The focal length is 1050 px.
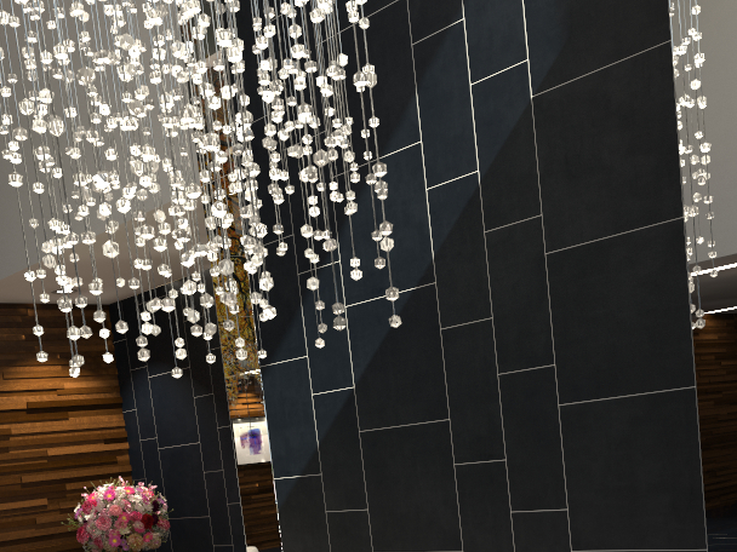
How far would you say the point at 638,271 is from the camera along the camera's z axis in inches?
149

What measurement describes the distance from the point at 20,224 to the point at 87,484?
7.43 ft

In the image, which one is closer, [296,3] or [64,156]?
[296,3]

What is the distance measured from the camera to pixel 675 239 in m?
3.69

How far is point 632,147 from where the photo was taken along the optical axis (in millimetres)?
3844

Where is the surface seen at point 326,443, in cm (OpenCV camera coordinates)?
(-20, 76, 492)

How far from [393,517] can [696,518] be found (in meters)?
1.48

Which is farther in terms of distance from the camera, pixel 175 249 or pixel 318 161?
pixel 175 249

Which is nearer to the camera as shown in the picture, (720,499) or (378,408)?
(720,499)

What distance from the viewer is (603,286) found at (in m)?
3.89

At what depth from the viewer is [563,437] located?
3.96m

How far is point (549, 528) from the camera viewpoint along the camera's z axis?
398 cm

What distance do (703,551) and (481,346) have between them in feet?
4.01

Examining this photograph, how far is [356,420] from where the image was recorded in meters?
4.77

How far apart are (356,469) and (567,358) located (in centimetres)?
125

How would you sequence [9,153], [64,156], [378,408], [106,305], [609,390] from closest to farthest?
1. [9,153]
2. [609,390]
3. [378,408]
4. [64,156]
5. [106,305]

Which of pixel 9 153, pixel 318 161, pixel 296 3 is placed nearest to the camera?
pixel 318 161

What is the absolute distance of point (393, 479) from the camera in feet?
15.1

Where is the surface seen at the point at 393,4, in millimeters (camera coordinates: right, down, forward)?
(99, -1042, 4694)

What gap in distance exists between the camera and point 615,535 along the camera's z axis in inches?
148

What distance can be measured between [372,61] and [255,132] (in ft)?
2.67

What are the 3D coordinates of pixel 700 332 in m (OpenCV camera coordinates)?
(1.11, 0.19, 3.60)

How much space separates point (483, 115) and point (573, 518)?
1.57 meters
